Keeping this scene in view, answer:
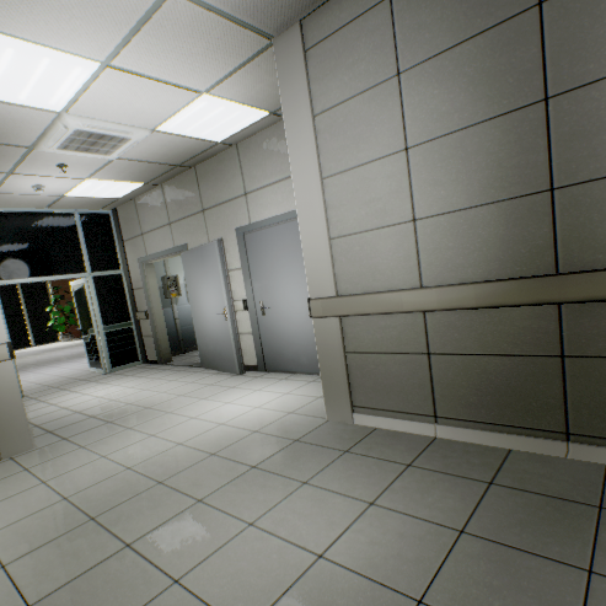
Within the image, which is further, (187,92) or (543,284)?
(187,92)

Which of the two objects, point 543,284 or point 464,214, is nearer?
point 543,284

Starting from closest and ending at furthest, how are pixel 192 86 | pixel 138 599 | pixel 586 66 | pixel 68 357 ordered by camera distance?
pixel 138 599 < pixel 586 66 < pixel 192 86 < pixel 68 357

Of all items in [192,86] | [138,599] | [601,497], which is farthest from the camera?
[192,86]

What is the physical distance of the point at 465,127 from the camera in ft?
8.60

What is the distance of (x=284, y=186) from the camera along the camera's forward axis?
5198mm

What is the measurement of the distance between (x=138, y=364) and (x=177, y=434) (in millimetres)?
5054

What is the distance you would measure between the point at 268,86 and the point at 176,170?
269 cm

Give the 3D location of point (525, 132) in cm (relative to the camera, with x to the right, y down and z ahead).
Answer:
(127, -97, 243)

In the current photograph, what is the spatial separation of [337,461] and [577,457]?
4.85 feet

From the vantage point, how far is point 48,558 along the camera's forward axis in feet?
6.72

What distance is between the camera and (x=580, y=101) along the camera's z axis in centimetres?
226

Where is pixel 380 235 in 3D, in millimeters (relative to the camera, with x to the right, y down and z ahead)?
(578, -498, 3074)

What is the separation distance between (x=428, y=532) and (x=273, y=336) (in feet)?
13.0

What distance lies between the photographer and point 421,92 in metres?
2.76

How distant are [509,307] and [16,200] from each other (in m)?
7.37

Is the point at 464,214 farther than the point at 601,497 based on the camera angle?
Yes

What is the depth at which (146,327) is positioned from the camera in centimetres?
801

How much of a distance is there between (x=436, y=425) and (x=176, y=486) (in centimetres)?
198

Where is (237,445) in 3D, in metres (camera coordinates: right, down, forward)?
(-0.57, 1.24, 3.29)

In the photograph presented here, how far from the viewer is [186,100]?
4.12 meters

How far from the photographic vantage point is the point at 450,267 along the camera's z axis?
2781 mm

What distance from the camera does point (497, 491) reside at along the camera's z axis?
7.24ft
